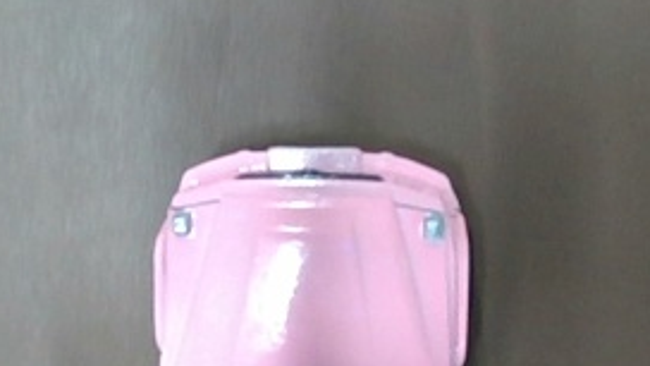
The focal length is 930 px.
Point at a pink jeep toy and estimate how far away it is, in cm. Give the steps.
Location: (309, 266)
Edges: (155, 336), (464, 345)
Size in pixels = sqrt((464 - 155)^2 + (345 - 336)^2) = 309 px
Physical size: about 4.8 cm
Depth = focal length * physical size / size in pixels = 930 * 4.8 / 309 = 14.4 cm
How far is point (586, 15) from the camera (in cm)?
16.7
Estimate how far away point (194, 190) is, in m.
0.14
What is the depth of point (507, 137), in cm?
17.0
